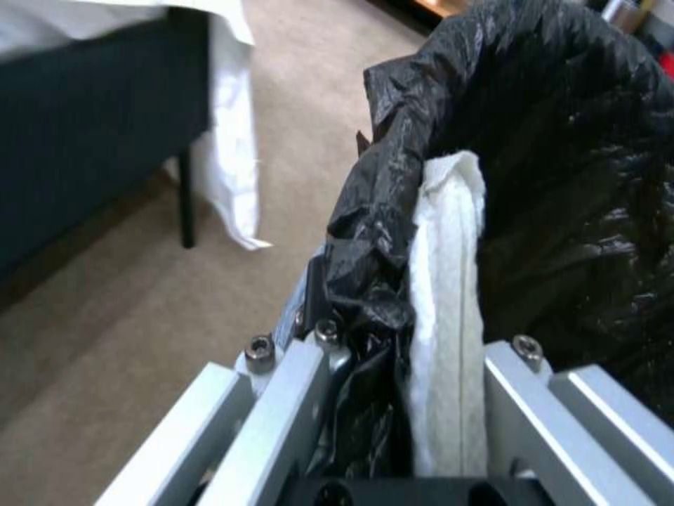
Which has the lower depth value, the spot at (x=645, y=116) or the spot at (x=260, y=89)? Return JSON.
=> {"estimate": "spot at (x=645, y=116)"}
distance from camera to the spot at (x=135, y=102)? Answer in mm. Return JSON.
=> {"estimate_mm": 406}
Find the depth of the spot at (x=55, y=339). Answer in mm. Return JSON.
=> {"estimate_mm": 506}
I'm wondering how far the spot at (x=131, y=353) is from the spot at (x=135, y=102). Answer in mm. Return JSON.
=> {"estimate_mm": 287}
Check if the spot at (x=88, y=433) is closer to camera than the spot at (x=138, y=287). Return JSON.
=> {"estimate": true}
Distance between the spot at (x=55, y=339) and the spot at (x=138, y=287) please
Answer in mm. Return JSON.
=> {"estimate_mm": 124}
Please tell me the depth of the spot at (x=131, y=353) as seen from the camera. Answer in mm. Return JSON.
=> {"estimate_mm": 524}
